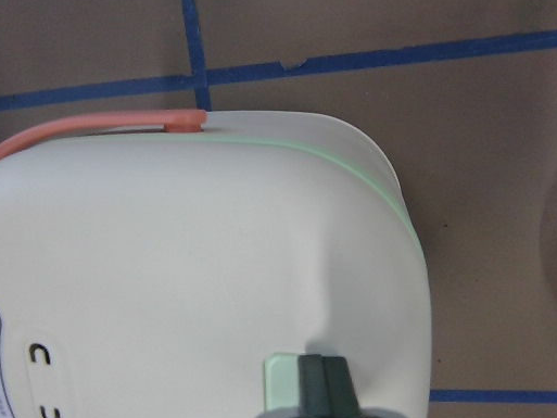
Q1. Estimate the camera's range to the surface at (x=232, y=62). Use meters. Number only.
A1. 0.317

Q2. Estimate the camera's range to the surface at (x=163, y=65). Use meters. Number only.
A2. 0.325

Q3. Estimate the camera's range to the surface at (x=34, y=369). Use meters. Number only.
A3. 0.188

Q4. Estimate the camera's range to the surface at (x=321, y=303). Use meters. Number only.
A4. 0.160

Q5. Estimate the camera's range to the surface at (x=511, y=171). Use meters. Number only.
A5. 0.305

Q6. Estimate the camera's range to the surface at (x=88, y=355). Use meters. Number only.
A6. 0.181

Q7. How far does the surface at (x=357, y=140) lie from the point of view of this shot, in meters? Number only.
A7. 0.266

